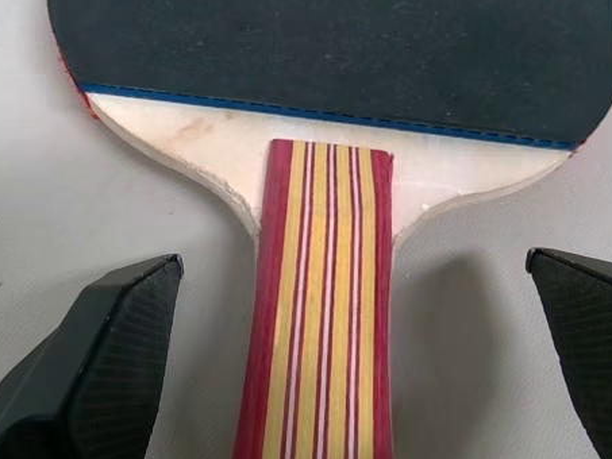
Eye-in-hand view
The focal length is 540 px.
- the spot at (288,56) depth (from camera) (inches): 5
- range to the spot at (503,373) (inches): 4
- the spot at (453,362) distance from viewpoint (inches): 4
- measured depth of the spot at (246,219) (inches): 4
